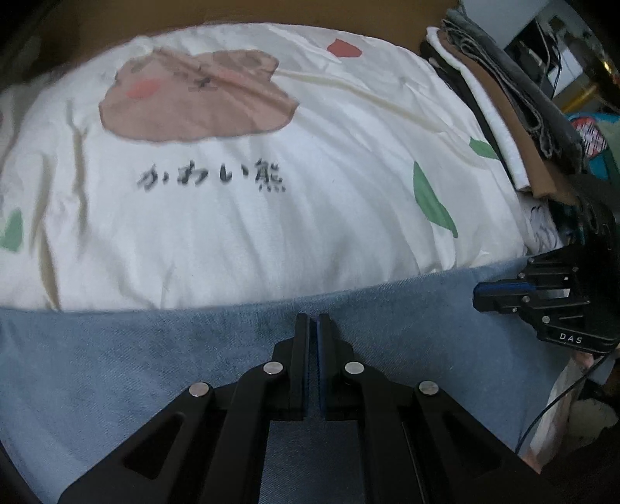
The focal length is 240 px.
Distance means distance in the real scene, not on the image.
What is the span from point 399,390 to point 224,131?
0.189 m

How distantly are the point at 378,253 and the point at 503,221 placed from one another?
166 mm

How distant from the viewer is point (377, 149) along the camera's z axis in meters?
0.176

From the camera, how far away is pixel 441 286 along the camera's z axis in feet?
0.491

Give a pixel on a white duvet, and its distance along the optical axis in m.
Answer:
[272,233], 0.139 m

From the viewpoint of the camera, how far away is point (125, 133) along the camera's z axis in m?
0.131

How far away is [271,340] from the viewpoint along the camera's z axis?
12.0cm

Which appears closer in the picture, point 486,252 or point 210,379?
point 210,379

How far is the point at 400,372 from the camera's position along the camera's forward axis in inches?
4.93

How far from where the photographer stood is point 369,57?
223mm

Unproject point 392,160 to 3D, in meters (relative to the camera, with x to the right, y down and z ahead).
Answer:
(0.068, -0.079, 0.174)

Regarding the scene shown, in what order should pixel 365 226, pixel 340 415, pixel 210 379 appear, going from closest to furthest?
1. pixel 340 415
2. pixel 210 379
3. pixel 365 226

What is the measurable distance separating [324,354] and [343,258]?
0.067 m

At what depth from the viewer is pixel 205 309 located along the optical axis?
11.9cm

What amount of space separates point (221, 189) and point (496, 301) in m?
0.202

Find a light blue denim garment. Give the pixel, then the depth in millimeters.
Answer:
[155,368], 103 millimeters

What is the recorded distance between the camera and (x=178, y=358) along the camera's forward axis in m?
0.108

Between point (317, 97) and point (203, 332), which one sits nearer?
point (203, 332)

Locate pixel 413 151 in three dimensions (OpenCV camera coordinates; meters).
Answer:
(0.094, -0.096, 0.183)
